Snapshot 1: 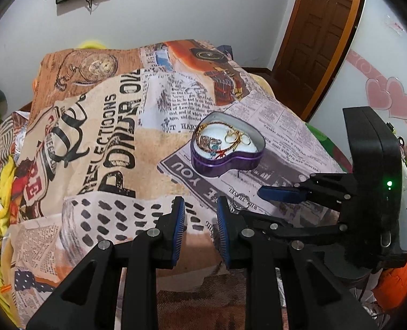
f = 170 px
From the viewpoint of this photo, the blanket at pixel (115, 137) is 187 mm away.
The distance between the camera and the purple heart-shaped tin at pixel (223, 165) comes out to 204 mm.
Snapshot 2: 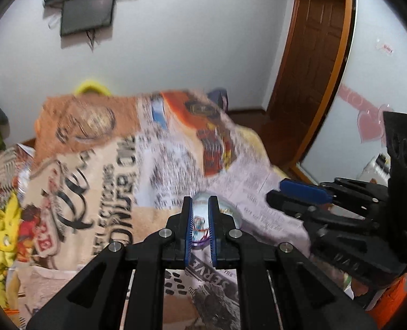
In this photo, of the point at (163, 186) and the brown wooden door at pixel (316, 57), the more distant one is the brown wooden door at pixel (316, 57).
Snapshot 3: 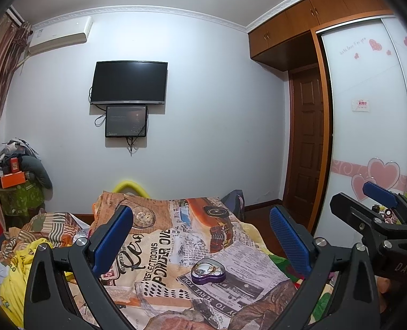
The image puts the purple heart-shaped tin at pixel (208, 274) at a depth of 413 mm.
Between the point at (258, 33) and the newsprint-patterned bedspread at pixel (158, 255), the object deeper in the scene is the point at (258, 33).
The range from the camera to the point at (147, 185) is 1591 mm.
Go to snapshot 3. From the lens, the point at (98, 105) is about 1269 mm away.
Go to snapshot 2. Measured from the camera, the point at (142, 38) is 914 mm away.
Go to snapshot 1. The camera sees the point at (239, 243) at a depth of 75 mm.
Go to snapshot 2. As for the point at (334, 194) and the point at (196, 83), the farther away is the point at (196, 83).
